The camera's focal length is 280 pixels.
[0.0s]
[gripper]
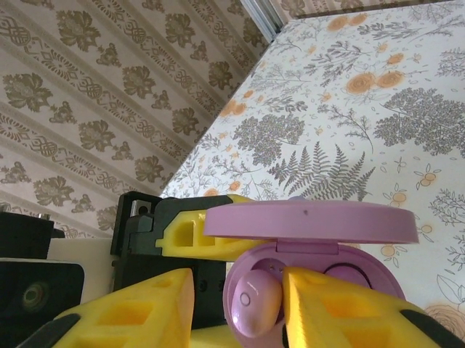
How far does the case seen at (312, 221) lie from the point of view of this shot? 69 millimeters
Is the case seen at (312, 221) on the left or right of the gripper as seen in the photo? right
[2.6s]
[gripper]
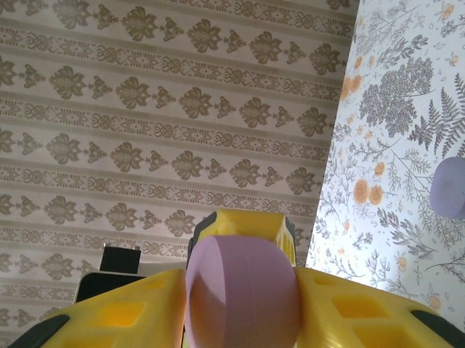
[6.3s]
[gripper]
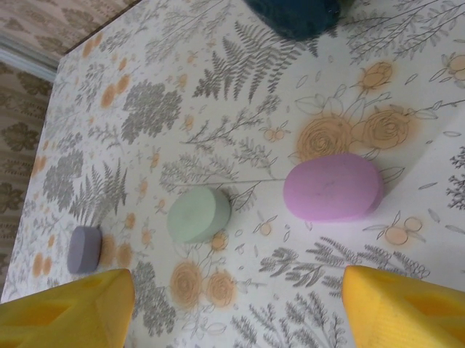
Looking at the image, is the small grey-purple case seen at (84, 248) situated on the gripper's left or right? left
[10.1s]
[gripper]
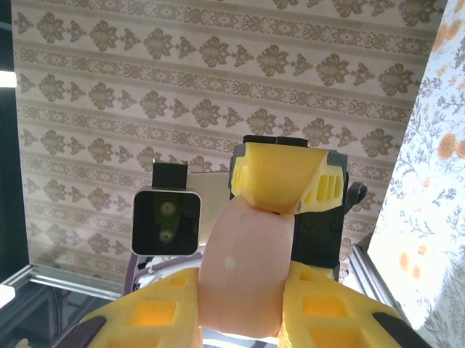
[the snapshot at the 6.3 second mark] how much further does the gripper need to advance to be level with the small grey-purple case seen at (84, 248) 201 millimeters
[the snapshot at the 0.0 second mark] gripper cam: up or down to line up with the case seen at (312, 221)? up
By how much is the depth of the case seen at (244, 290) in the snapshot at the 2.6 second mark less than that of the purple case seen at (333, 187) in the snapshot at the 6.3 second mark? 92 millimeters
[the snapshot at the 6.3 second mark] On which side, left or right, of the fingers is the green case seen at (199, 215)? left
